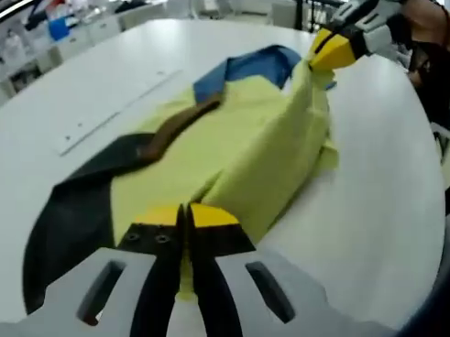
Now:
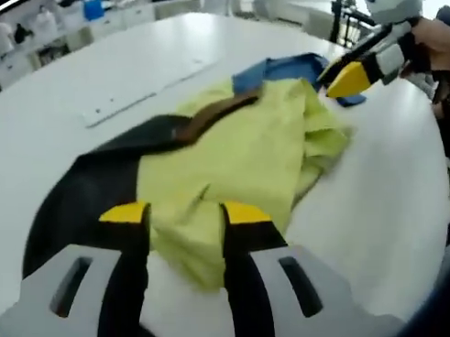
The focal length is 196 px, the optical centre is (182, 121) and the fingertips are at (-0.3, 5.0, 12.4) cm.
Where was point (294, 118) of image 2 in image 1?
[261, 117]
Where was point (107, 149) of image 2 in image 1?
[78, 177]
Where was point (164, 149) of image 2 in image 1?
[132, 169]
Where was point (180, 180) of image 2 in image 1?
[151, 198]
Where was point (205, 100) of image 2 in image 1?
[168, 112]
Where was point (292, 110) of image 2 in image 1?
[258, 109]
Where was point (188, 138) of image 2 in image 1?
[153, 155]
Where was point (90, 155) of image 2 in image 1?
[63, 184]
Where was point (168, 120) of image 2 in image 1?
[131, 139]
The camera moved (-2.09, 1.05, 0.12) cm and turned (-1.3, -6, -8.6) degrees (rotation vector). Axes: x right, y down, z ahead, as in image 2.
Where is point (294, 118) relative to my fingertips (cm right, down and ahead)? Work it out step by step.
Match in image 1: (261, 117)
Lens distortion: too large to triangulate
Depth by eye ≈ 21.3 cm
Right of the camera ≈ 13.8 cm
Down from the camera ≈ -0.4 cm
From the fingertips = (right, down, depth) − fingertips = (13.8, -0.4, 21.3) − (-0.3, 5.0, 12.4) = (14.1, -5.4, 8.9) cm
Would the fingertips close on that exact spot? no
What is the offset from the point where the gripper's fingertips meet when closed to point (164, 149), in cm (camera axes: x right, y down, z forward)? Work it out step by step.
Match in image 1: (132, 169)
Lens distortion: too large to triangulate
Depth by eye ≈ 21.8 cm
Right of the camera = (x − centre x) × depth ÷ focal length = (164 − 182) × 21.8 ÷ 196 = -2.0 cm
Down from the camera = (y − centre y) × depth ÷ focal length = (149 − 121) × 21.8 ÷ 196 = 3.1 cm
From the fingertips = (right, down, depth) − fingertips = (-2.0, 3.1, 21.8) − (-0.3, 5.0, 12.4) = (-1.7, -1.9, 9.4) cm
Would the fingertips close on that exact spot? no
